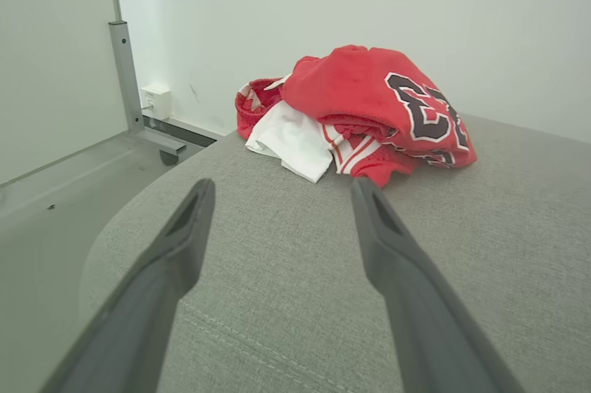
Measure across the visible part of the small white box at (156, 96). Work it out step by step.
True span ~ 10.7 cm
Edge pixels: (156, 84), (157, 119)
Apparent span = sqrt((157 - 156)**2 + (119 - 84)**2) = 35 px
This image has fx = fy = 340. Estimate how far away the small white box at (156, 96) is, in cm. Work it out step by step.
Depth = focal length * true span / apparent span = 340 * 10.7 / 35 = 103.9 cm
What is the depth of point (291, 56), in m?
0.829
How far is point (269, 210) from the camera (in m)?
0.312
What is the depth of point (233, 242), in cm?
28.7
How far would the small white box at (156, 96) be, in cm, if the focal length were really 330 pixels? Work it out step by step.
Depth = focal length * true span / apparent span = 330 * 10.7 / 35 = 100.9 cm
